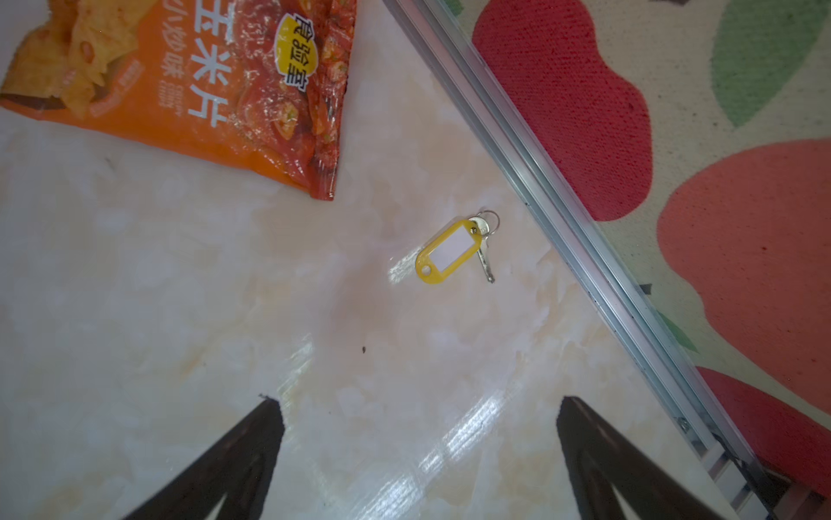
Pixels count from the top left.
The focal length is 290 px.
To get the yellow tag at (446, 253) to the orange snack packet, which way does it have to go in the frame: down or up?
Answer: up
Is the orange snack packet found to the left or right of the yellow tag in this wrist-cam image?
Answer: left
